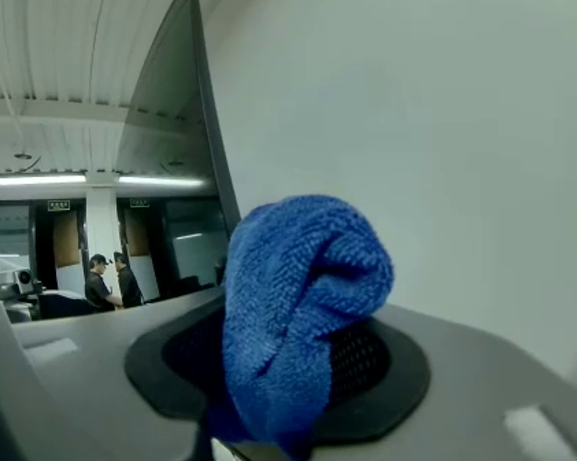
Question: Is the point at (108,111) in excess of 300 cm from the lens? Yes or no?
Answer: No

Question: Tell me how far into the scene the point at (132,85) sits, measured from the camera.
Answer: 129.8 cm

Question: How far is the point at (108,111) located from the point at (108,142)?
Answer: 70.7 cm

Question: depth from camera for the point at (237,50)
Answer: 75.1 cm

